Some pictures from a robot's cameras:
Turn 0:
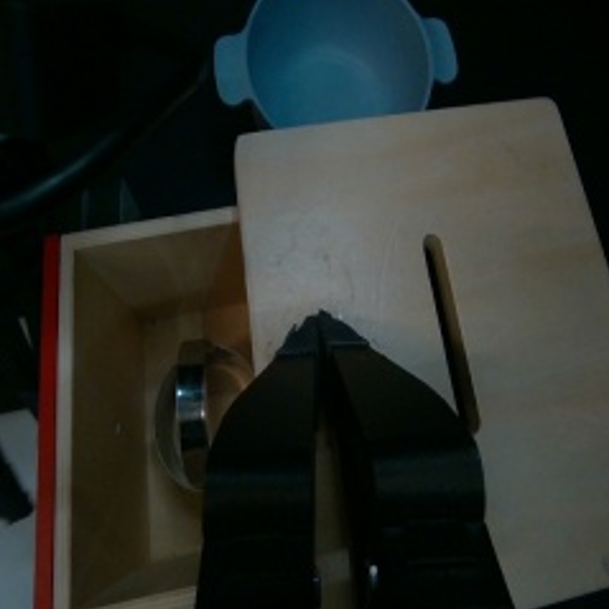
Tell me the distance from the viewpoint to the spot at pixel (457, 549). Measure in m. About 0.070m.
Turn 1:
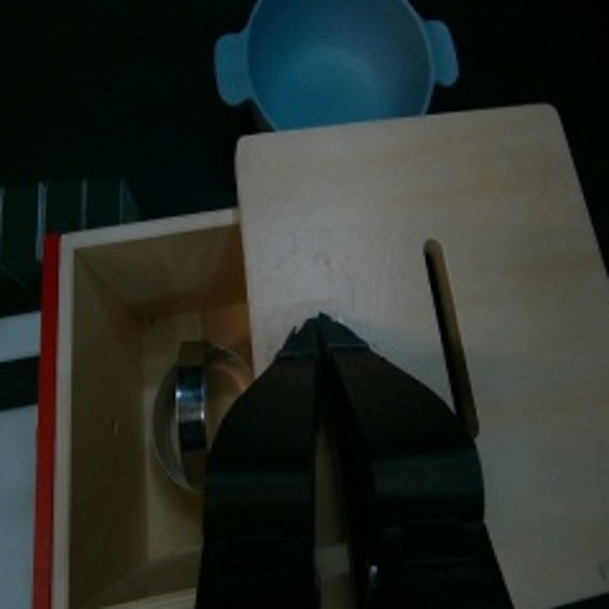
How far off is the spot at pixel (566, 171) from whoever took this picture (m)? 0.167m.
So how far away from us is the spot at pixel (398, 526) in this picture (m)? Its depth is about 0.072m.
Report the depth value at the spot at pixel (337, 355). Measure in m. Depth: 0.112m.
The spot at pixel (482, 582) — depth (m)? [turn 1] The camera is 0.066m from the spot at pixel (482, 582).
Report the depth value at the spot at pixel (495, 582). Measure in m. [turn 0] Around 0.066m.
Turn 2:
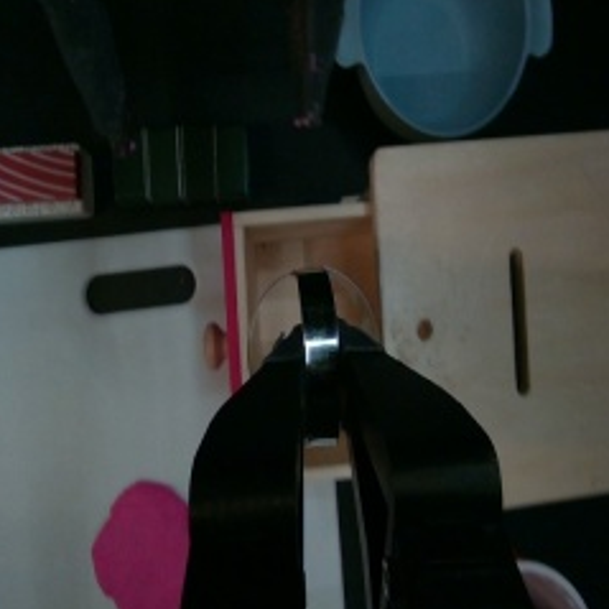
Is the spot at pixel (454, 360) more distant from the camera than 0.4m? no
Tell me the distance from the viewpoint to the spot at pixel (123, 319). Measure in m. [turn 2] The camera is 0.305m from the spot at pixel (123, 319).
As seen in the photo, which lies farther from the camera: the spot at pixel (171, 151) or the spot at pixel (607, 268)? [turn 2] The spot at pixel (171, 151) is deeper.
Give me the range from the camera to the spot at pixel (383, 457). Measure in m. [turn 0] Close to 0.074m.
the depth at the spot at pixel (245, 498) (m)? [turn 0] It's about 0.071m away.
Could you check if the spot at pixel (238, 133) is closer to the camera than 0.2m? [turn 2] no
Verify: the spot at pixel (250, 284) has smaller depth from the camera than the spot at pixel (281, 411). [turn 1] no
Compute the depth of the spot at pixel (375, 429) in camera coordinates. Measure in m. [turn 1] 0.081m or so.
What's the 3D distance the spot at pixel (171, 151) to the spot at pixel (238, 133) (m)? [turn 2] Best guess: 0.047m.
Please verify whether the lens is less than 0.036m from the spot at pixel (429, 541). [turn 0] no
